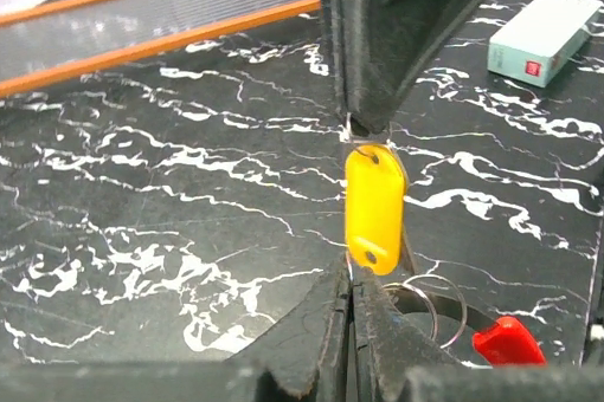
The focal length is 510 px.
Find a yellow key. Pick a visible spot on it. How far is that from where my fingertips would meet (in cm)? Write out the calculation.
Where the fingertips would meet: at (350, 275), depth ≈ 14.9 cm
Yellow key: at (374, 209), depth ≈ 15.6 cm
Ahead = object depth - fingertip depth = 15.6 - 14.9 = 0.7 cm
Right of the fingertips ≈ 0.7 cm
Down from the fingertips ≈ -1.9 cm
Total distance = √(ahead² + right² + down²) = √(0.7² + 0.7² + (-1.9)²) = 2.1 cm
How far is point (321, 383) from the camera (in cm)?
6.5
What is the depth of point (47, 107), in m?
0.485
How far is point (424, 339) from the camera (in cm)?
8.8
